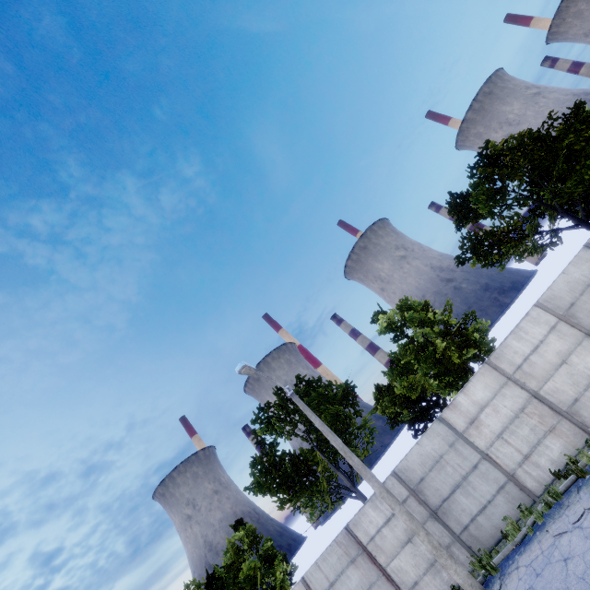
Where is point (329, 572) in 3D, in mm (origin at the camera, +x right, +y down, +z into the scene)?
(1382, 11115, 11797)

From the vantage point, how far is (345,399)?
1641cm

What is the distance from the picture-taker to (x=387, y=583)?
11023 millimetres

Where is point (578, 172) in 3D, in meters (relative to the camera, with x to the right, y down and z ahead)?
(12.73, -5.49, 13.25)

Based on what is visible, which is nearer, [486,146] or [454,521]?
[454,521]

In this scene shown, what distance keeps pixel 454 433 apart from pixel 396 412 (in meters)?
5.23

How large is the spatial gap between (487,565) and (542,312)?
8818 mm

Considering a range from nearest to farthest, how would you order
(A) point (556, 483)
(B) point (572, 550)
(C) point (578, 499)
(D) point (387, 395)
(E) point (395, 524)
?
(B) point (572, 550) < (C) point (578, 499) < (A) point (556, 483) < (E) point (395, 524) < (D) point (387, 395)

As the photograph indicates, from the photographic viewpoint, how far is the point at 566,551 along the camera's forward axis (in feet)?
24.9

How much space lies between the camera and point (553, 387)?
10633mm

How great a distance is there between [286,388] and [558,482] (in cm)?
989

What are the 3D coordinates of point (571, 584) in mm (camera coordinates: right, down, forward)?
(6416, 6716, 6855)

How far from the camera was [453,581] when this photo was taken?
1034 centimetres

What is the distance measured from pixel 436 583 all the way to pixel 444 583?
0.28 metres

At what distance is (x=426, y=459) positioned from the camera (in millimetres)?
11523

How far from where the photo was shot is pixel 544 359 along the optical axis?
1093 centimetres

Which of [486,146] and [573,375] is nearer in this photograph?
[573,375]

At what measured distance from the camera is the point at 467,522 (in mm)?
10594

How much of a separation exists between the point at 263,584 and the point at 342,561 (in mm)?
9007

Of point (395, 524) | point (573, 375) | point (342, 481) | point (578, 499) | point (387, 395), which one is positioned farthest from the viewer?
point (342, 481)

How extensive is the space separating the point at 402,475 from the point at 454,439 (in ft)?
8.12

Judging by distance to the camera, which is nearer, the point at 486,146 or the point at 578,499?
the point at 578,499

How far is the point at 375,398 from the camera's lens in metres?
17.9
